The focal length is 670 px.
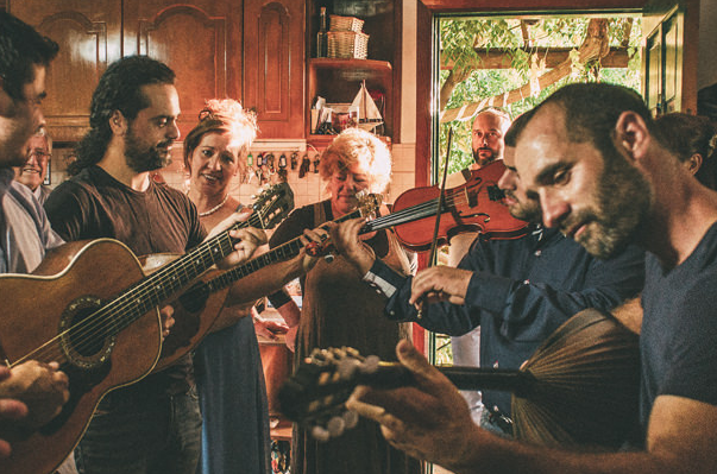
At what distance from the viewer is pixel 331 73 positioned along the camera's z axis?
155 inches

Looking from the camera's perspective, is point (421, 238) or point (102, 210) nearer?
point (102, 210)

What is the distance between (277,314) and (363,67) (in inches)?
57.4

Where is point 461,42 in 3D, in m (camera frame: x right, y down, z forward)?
(0.81, -1.52, 5.31)

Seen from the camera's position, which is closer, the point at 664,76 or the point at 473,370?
the point at 473,370

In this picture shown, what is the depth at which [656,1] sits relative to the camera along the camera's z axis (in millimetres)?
3305

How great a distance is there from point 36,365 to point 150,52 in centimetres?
298

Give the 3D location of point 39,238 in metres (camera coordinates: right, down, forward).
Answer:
(-0.72, 0.00, 1.51)

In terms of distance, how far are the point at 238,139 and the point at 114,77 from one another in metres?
0.72

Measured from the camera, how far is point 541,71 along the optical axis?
5.65 meters

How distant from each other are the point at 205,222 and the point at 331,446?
1020mm

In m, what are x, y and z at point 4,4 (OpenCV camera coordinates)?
(-2.15, -1.42, 4.13)

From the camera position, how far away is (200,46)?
3741 millimetres

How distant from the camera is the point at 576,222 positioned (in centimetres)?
110

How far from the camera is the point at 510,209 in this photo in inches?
77.9

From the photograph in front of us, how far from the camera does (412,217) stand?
2326mm

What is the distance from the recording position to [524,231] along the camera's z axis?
213cm

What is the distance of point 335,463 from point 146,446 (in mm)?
971

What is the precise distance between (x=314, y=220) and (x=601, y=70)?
4.31 metres

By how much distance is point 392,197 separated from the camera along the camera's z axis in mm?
3818

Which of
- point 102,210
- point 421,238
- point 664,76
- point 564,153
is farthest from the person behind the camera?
point 664,76

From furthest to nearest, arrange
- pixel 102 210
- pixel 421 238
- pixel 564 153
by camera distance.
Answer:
1. pixel 421 238
2. pixel 102 210
3. pixel 564 153
